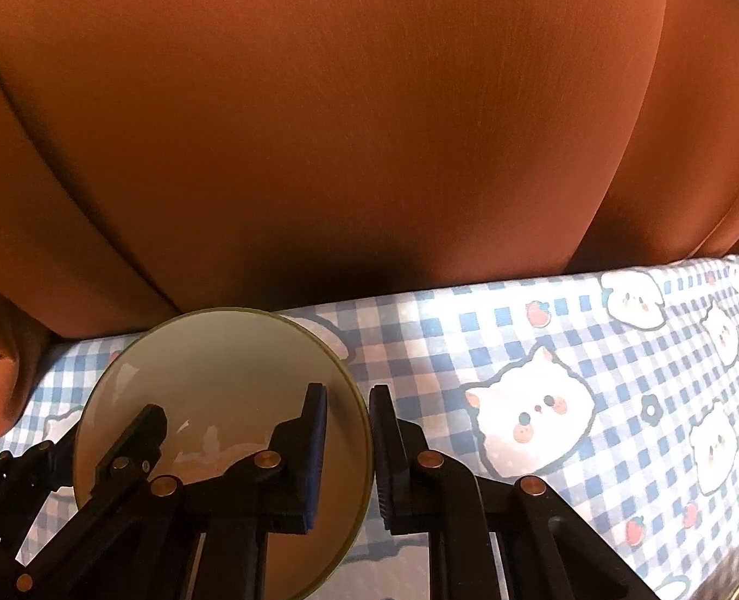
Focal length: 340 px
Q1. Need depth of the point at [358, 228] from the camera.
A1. About 19.8 cm from the camera.

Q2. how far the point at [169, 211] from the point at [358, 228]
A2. 11.0 cm or so.

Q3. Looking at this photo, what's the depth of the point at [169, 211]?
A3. 15.2 cm.

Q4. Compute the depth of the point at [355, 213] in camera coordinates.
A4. Depth: 18.8 cm.

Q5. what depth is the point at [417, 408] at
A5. It's roughly 20.2 cm from the lens.

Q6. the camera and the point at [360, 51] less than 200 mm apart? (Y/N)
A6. Y

